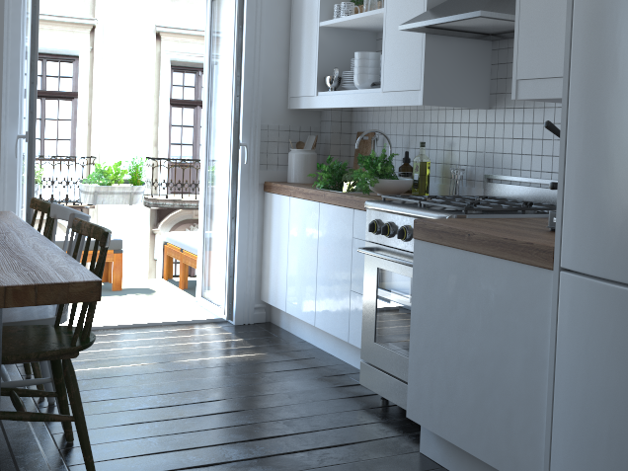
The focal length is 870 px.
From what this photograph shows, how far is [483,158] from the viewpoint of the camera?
13.7 ft

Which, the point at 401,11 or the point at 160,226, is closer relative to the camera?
the point at 401,11

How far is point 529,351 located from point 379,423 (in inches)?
46.5

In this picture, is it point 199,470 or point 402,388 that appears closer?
point 199,470

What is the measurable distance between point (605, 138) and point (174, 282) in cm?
499

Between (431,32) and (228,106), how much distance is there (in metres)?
11.3

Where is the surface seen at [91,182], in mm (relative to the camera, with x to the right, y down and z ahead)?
(-1658, -405, 6656)

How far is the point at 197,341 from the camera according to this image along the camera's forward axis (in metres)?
4.97

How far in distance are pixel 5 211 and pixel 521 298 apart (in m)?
2.95

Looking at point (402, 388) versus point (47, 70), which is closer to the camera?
point (402, 388)

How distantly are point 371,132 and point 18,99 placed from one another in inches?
77.3

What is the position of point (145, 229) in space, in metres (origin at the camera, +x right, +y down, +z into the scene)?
(-2.55, -0.10, 13.56)

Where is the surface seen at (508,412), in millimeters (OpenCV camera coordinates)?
(601, 546, 2694)

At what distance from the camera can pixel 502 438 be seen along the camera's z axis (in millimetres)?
2725

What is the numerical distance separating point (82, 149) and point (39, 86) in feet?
3.56

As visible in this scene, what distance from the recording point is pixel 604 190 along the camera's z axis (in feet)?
7.37

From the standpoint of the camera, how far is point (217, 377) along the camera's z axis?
167 inches

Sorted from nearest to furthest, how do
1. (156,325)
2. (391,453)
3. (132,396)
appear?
(391,453)
(132,396)
(156,325)

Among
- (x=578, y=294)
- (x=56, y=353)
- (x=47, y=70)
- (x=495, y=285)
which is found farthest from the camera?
(x=47, y=70)

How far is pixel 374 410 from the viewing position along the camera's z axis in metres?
3.79

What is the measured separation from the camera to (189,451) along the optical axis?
3.28 metres

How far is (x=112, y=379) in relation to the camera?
418cm

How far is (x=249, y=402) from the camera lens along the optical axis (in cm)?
387
